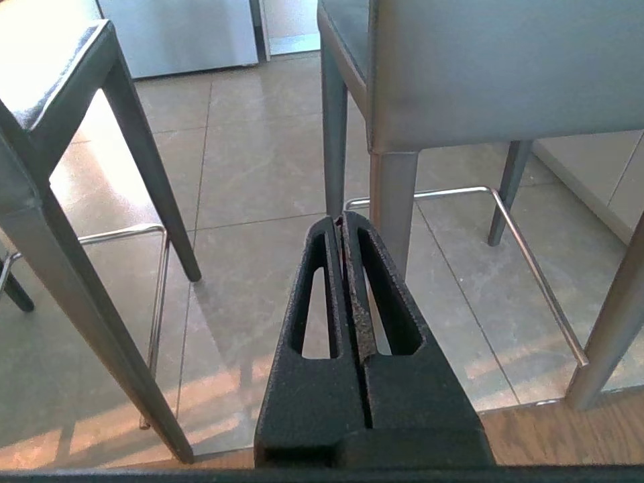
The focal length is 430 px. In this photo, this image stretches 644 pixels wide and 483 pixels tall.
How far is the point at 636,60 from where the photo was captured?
35.2 centimetres

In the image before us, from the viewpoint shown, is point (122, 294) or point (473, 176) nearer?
point (122, 294)

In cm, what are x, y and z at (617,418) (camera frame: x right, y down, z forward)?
(48.9, 29.3, 72.4)

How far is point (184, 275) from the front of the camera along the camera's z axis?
1013 mm

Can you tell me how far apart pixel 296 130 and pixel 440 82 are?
1.195m

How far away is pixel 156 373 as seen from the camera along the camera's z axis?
2.701 feet

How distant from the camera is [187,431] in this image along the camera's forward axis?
29.01 inches

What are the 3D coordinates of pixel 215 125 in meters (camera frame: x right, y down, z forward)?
(-0.390, -0.422, 1.568)

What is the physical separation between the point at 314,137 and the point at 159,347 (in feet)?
2.872

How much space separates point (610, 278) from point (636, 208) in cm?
15.9

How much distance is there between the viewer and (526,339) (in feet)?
2.772

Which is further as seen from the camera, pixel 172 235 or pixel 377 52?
pixel 172 235

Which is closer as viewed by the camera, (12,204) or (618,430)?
(12,204)

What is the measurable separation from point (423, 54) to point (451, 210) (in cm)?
85.5

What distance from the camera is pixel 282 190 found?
1.248m

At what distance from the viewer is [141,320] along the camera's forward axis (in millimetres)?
916

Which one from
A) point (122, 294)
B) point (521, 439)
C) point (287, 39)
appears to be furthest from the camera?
point (287, 39)

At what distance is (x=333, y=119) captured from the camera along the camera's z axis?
0.763 metres

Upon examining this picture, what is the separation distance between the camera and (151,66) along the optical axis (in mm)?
1881

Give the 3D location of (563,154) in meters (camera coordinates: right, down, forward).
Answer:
(0.605, -0.218, 1.101)

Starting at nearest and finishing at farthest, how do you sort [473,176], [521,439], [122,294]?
[521,439] < [122,294] < [473,176]

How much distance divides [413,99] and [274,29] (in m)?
1.863

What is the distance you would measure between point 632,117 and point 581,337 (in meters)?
0.590
